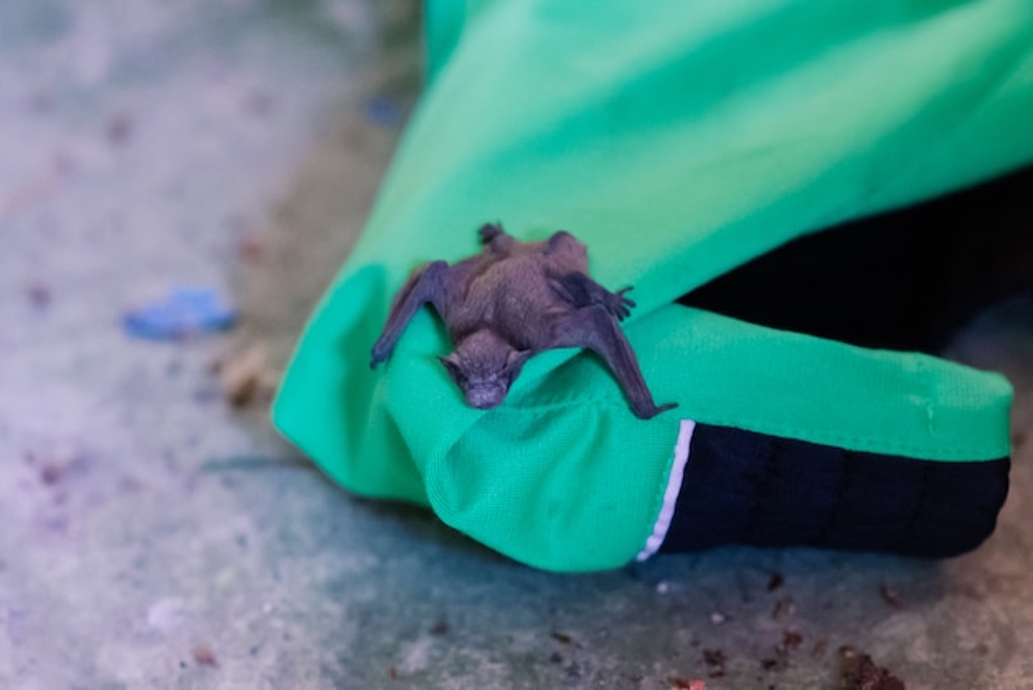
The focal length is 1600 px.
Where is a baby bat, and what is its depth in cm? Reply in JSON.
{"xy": [518, 316], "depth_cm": 26.4}
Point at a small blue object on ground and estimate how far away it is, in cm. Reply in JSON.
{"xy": [180, 314], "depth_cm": 35.7}
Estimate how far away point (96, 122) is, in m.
0.427
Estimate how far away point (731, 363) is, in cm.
26.6
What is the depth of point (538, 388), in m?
0.267
